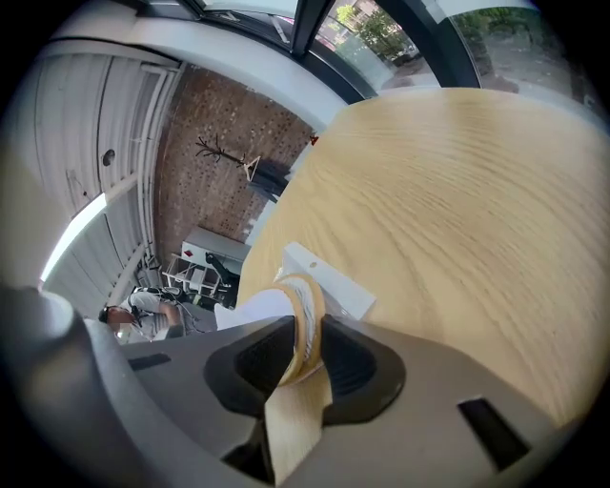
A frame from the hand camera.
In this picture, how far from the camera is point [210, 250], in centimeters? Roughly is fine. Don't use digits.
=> Two hundred forty-four centimetres.
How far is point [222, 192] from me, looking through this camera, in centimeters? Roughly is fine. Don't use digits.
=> Two hundred twenty-seven centimetres.
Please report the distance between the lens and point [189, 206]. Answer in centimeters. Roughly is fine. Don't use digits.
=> Two hundred twenty-nine centimetres.
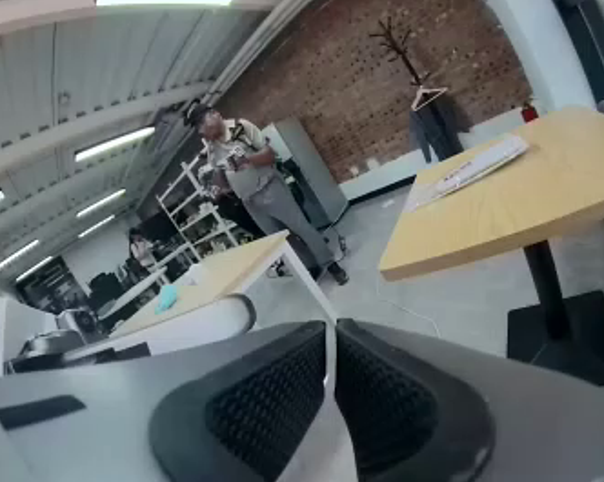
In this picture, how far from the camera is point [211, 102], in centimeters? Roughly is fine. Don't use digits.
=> Four hundred one centimetres.
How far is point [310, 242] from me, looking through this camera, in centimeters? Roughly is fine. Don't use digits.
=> Two hundred twenty-seven centimetres.
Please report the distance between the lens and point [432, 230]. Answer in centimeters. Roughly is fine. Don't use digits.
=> Fifty-seven centimetres.
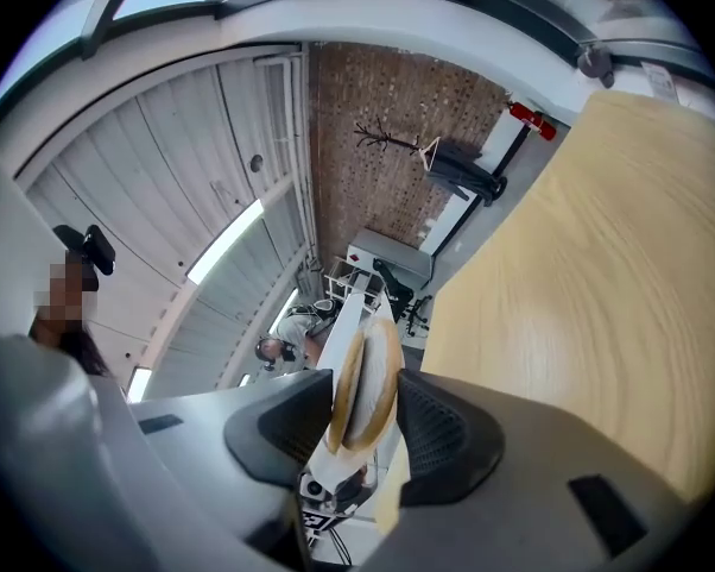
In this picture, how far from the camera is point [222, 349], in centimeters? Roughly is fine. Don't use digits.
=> Two hundred seventy-two centimetres.
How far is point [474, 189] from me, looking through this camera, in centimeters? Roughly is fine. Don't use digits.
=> One hundred sixty-five centimetres.
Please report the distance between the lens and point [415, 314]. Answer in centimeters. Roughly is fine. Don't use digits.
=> Two hundred seventy centimetres.
